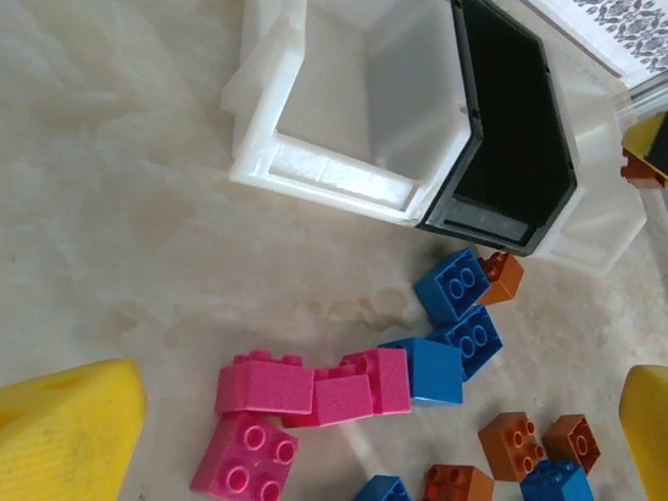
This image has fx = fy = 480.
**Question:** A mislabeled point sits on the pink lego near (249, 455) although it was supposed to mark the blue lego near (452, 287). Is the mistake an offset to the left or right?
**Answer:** left

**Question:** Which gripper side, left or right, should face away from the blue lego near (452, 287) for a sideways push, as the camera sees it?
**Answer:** left

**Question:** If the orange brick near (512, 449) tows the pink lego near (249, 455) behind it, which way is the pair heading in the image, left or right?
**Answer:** right

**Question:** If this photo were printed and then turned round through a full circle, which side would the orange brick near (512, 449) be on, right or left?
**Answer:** right

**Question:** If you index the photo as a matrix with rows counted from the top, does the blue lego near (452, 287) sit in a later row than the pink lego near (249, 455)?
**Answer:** no

